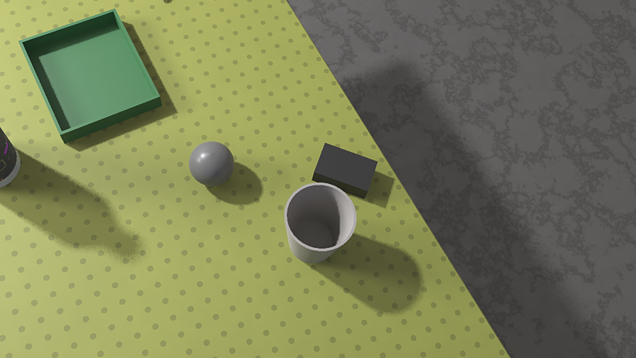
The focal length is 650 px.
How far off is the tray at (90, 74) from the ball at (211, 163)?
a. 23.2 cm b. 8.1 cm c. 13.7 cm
a. 23.2 cm

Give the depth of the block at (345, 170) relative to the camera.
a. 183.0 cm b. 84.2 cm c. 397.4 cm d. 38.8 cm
b. 84.2 cm

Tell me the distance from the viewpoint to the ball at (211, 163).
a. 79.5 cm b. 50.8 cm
a. 79.5 cm

